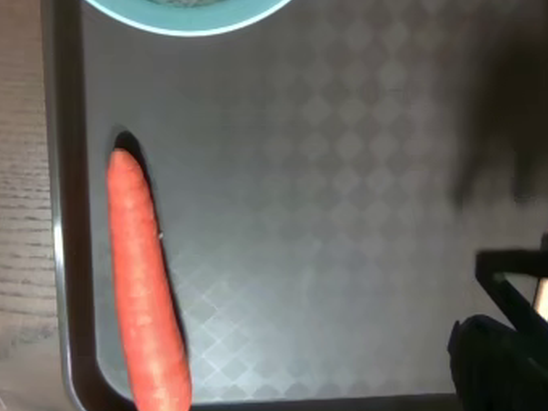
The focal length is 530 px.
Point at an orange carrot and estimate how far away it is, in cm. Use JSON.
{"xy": [149, 329], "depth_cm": 24.6}
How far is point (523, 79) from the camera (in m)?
0.256
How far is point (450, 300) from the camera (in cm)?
28.3
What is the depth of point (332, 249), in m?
0.270
